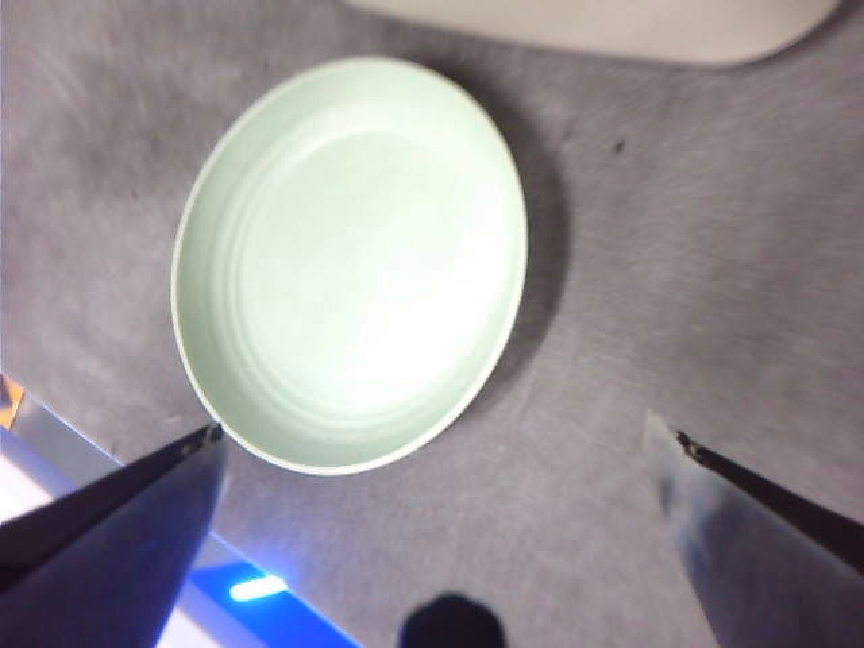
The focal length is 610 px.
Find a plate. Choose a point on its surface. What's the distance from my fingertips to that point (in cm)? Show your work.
Where the fingertips would meet: pixel (442, 439), depth ≈ 13.4 cm
Plate: pixel (350, 263), depth ≈ 30.9 cm
Ahead = object depth - fingertip depth = 30.9 - 13.4 = 17.5 cm
Right of the fingertips ≈ -4.7 cm
Down from the fingertips ≈ -5.5 cm
Straight-line distance = sqrt(ahead^2 + right^2 + down^2) = sqrt(17.5^2 + (-4.7)^2 + (-5.5)^2) = 18.9 cm
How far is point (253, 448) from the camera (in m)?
0.296
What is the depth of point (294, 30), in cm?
35.1
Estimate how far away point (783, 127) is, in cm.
23.9
